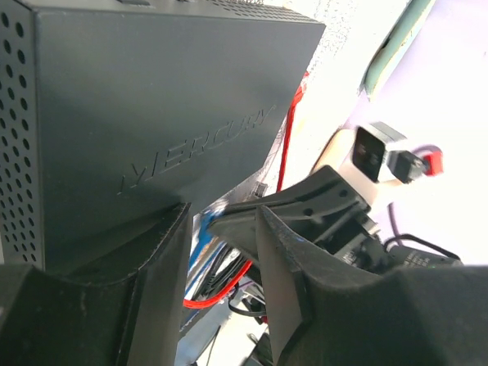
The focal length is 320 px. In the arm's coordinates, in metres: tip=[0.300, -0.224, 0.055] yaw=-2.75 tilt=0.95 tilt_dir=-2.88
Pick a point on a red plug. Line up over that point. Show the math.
Red plug: pixel (434, 159)
Where the gripper would land: (195, 193)
Gap right in the image ≈ 0.166 m
Gap up in the image ≈ -0.072 m (measured in the arm's xy plane; from this camera angle, the point appears above the landing spot)
Image right, in the arm's axes = (cos(yaw), sin(yaw)) = (cos(-2.75), sin(-2.75)) = (-0.924, -0.382)
Image up, in the arm's axes = (-sin(yaw), cos(yaw)) = (0.382, -0.924)
Move = gap right × image right + gap up × image up = 0.166 × (-0.924, -0.382) + (-0.072) × (0.382, -0.924) = (-0.181, 0.003) m
Goal = tip + move = (0.300, -0.224) + (-0.181, 0.003) = (0.119, -0.221) m
Length of the move = √((-0.181)² + 0.003²) = 0.181 m
Lined up before the move (within 0.02 m)? 0.181 ≥ 0.02, so no
